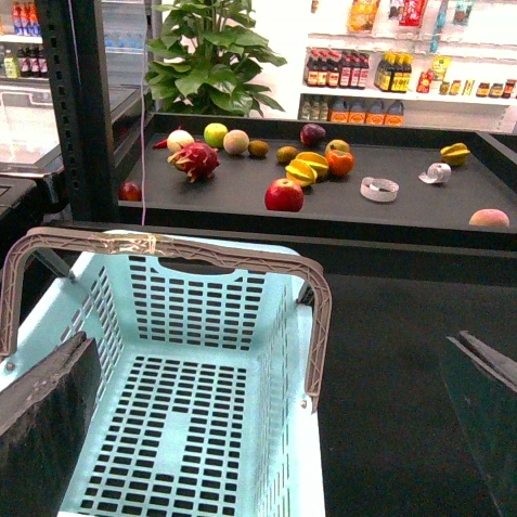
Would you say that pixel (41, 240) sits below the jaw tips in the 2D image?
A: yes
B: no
B

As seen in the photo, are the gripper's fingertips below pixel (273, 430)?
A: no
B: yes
A

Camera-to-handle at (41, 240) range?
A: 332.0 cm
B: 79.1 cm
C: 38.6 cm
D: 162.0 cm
C

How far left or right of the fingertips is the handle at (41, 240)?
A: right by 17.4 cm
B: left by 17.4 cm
B

